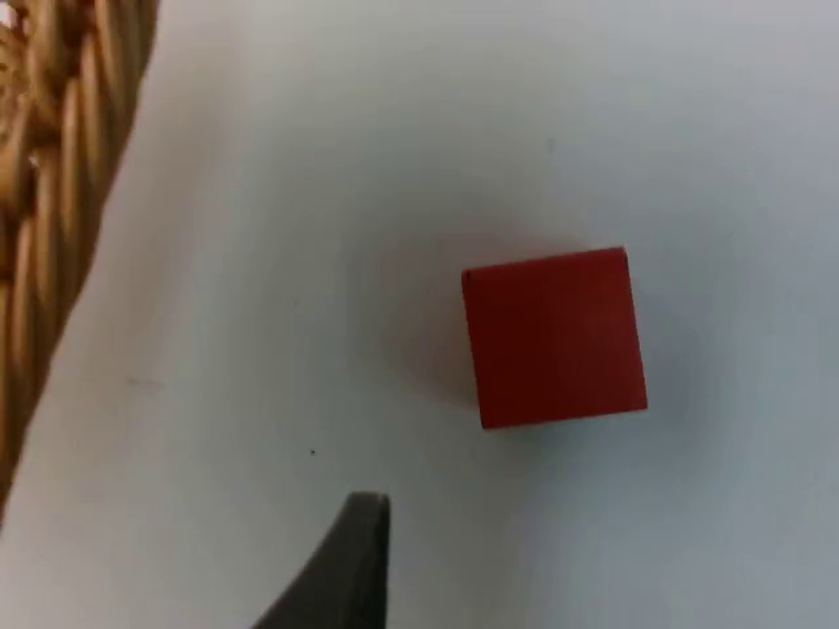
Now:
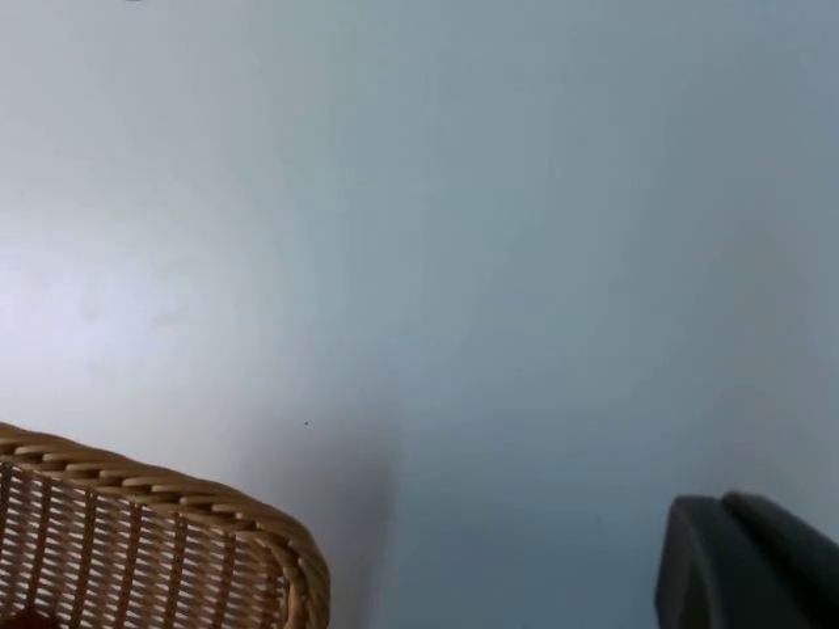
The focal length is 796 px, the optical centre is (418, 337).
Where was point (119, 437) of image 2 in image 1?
out of view
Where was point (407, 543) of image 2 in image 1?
[237, 152]
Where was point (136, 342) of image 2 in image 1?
out of view
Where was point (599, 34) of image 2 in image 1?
out of view
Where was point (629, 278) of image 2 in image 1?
out of view
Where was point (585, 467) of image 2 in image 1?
[537, 32]
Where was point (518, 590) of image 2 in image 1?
[416, 219]
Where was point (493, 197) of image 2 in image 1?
out of view
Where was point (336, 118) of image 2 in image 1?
out of view
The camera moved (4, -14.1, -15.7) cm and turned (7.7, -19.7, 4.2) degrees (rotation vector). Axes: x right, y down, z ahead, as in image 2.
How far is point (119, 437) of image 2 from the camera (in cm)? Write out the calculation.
Same point in image 1: out of view, so can't triangulate
Estimated depth ≈ 54.9 cm
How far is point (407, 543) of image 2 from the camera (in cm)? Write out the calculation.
Same point in image 1: (237, 152)
Lens distortion: small
Corrected for the turn = (237, 152) rotated by (-7.7, 19.7, -4.2) degrees = (507, 269)
Parallax in y = 269 - 543 = -274 px
Pixels from centre = 269 - 337 = -68 px
Depth = (focal length * move down - pixels from centre * move ahead) / parallax = (796 * (-14.1) - (-68) * (-15.7)) / (-274) = (-11223.6 - 1067.6) / (-274) = -12291.2 / (-274) = 44.9 cm
